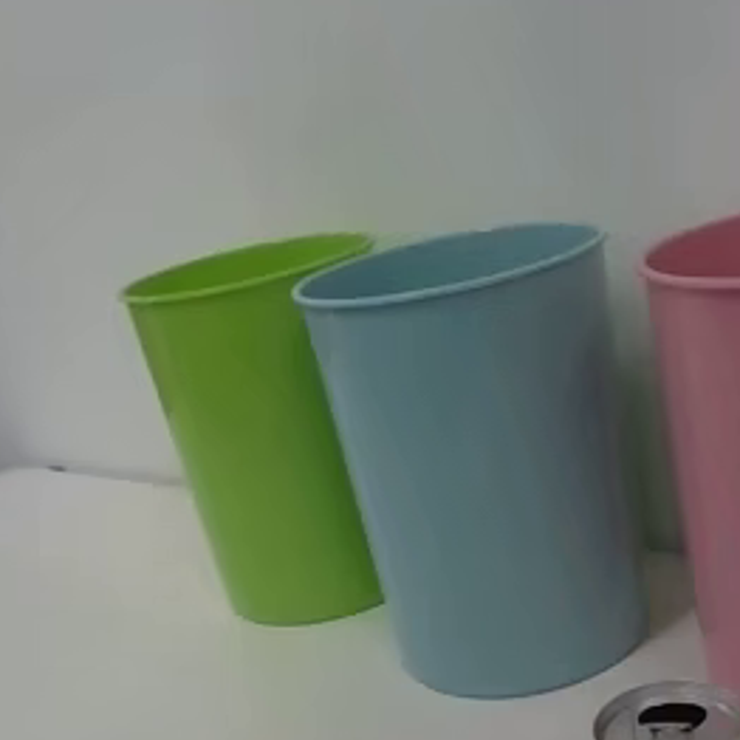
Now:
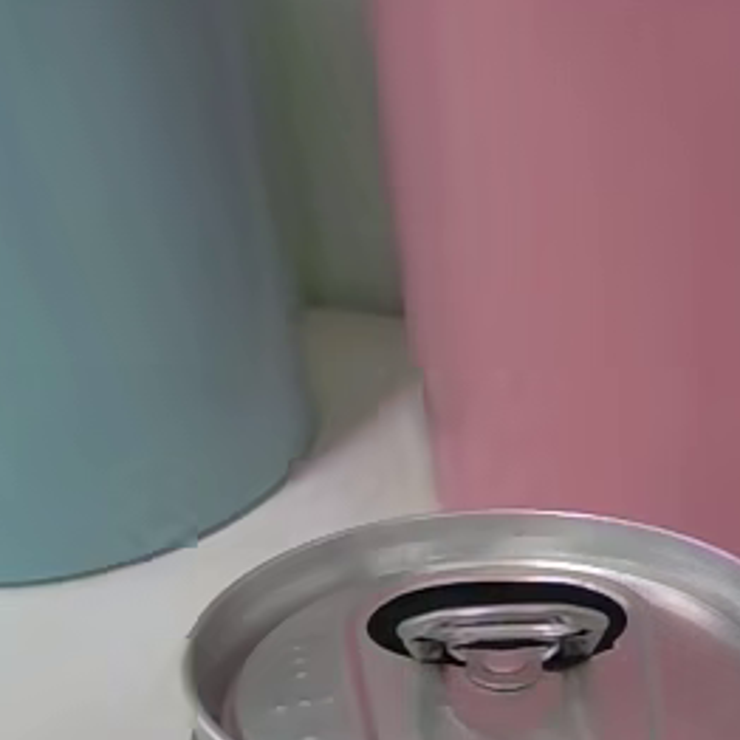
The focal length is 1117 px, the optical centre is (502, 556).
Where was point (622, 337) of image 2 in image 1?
out of view
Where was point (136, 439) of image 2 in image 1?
[558, 628]
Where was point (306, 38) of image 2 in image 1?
[649, 411]
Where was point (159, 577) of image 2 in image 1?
[565, 698]
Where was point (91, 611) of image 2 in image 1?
[532, 712]
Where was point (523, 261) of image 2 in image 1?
[730, 561]
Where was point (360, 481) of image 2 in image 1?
[669, 654]
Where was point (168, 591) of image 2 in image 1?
[569, 704]
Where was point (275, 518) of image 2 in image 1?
[623, 671]
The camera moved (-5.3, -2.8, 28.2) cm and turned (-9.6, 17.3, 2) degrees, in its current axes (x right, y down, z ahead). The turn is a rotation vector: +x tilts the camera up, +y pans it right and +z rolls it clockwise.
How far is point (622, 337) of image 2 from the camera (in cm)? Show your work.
Match in image 1: out of view, so can't triangulate
Estimated depth ≈ 19.3 cm
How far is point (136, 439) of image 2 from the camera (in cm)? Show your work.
Match in image 1: (558, 628)
Lens distortion: small
Without the rotation = (558, 628) rotated by (9.6, -17.3, -2) degrees = (213, 442)
Disparity in x = 213 - 136 = 77 px
Pixels from centre = 213 - 502 = -289 px
Depth = (focal length * move right - pixels from centre * move ahead) / disparity = (1117 * (-5.3) - (-289) * 28.2) / 77 = (-5920.1 - (-8149.8)) / 77 = 2229.7 / 77 = 29.0 cm
